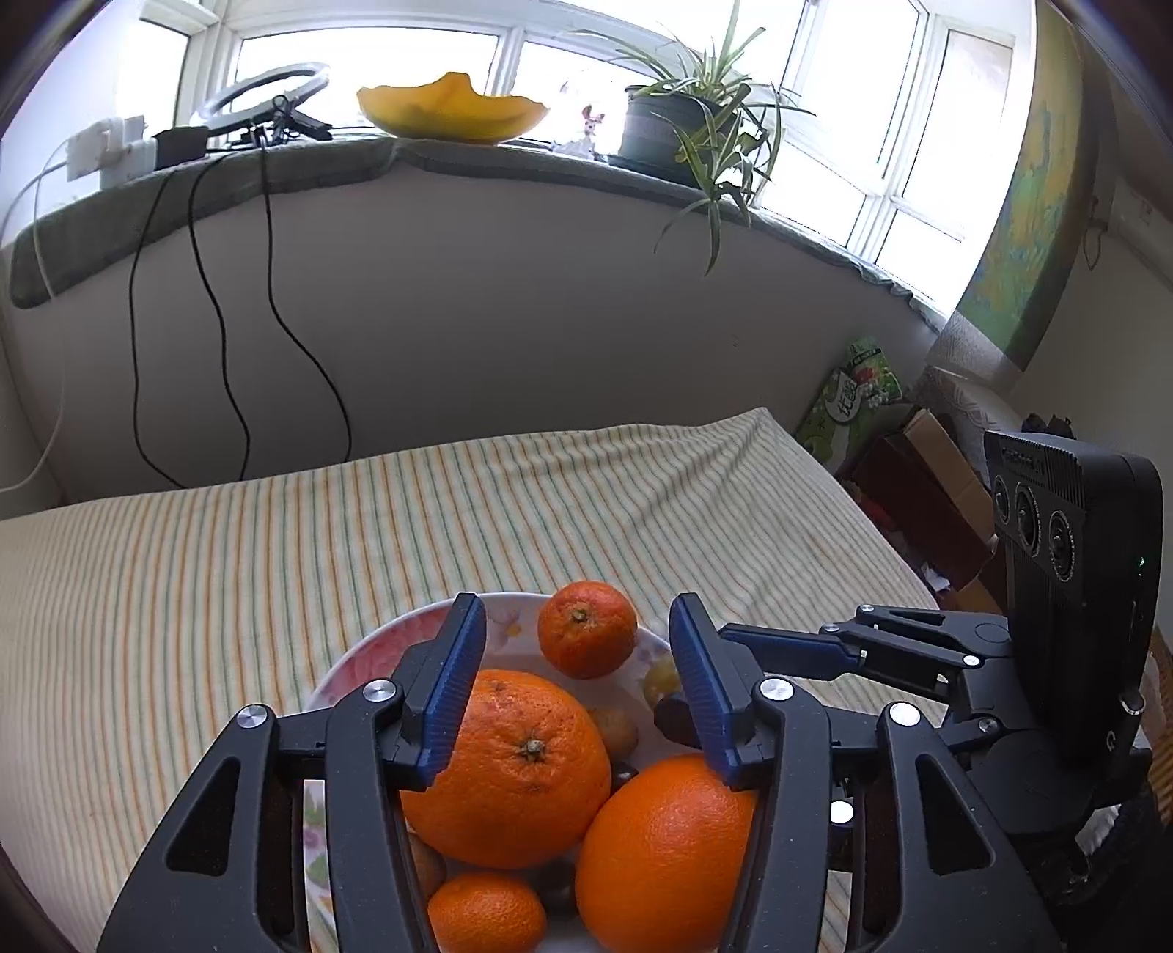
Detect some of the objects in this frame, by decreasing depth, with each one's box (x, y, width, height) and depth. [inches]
small white figurine: [553, 104, 53, 56]; 32.5 in
cardboard box: [853, 435, 139, 155]; 26.5 in
cardboard box: [902, 410, 93, 131]; 23.3 in
black plant pot: [610, 86, 126, 102]; 15.5 in
white floral plate: [304, 592, 384, 361]; 7.4 in
orange fruit: [537, 581, 100, 99]; 6.4 in
brown round nut: [589, 707, 50, 55]; 6.4 in
orange fruit: [400, 670, 211, 199]; 4.4 in

